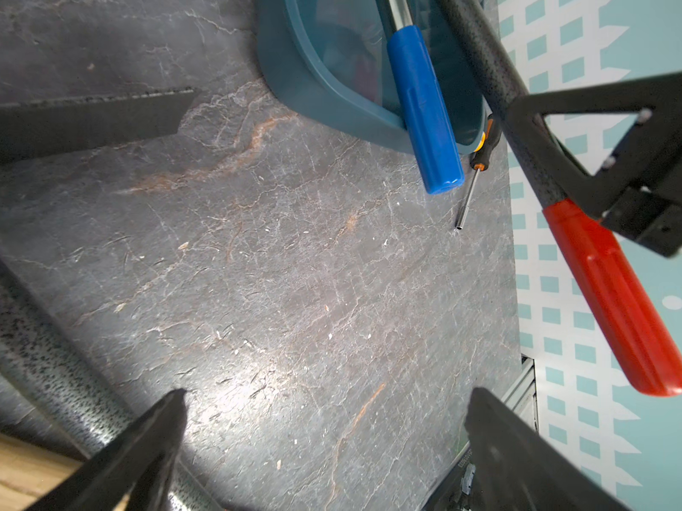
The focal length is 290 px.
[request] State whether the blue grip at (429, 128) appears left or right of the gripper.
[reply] I'd say right.
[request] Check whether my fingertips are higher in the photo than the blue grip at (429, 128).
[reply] No.
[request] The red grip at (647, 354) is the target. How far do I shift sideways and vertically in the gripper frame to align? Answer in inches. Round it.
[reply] It's 7 in right and 1 in down.
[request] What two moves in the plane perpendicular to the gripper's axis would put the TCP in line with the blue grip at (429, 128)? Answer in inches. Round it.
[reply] Go 3 in right and 3 in up.
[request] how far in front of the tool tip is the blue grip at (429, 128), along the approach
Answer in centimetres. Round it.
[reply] Approximately 15 cm.
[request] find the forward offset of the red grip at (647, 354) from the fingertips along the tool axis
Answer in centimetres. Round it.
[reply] Roughly 5 cm.
